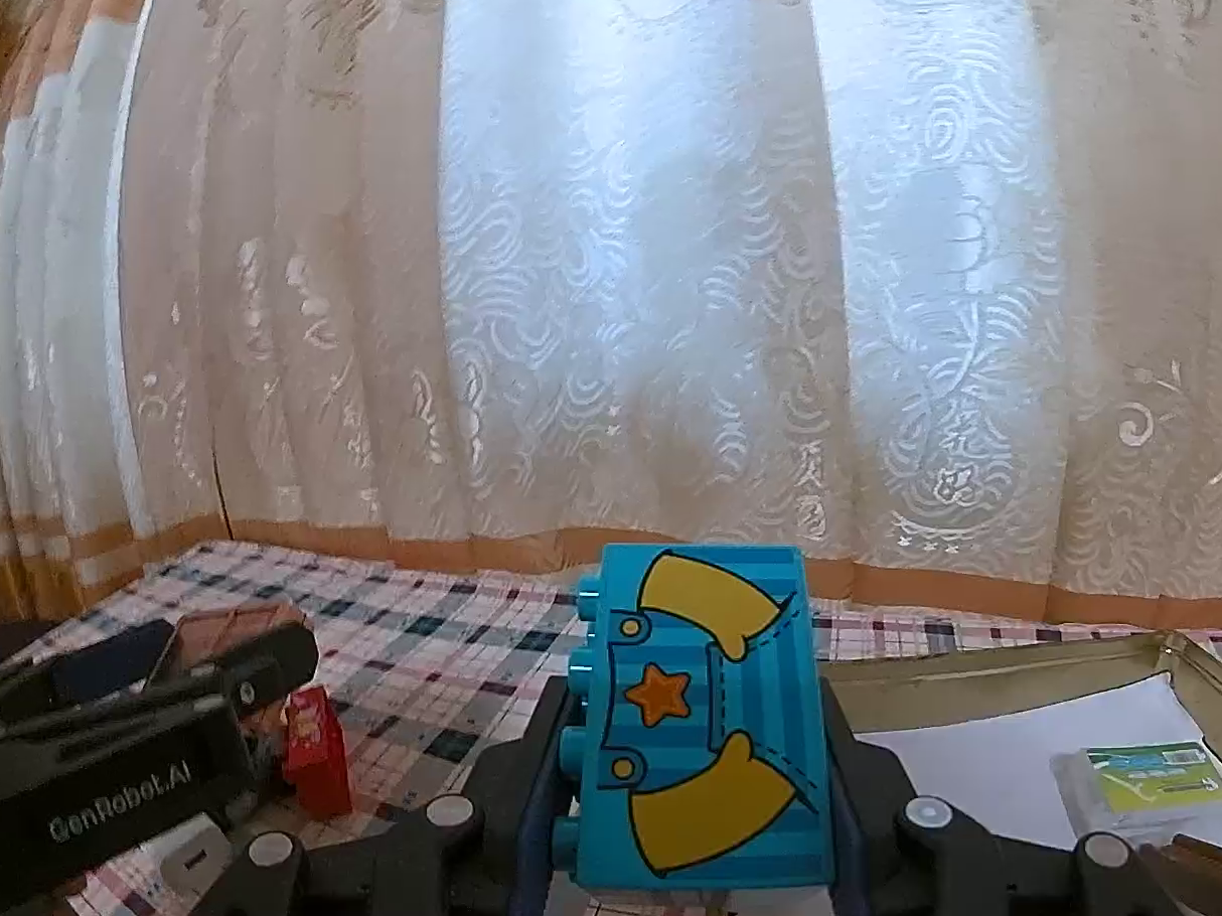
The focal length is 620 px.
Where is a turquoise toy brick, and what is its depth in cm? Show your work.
Position in the image: (701, 722)
Endpoints: (582, 720), (826, 720)
Size in the image = 826 - 582 = 244 px
Real size ~ 3.9 cm
Depth = focal length * real size / size in the image = 620 * 3.9 / 244 = 9.9 cm
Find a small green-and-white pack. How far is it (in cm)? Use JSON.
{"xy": [1151, 781], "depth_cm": 19.5}
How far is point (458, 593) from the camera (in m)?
0.44
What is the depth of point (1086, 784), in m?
0.21
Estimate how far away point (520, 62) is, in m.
0.32
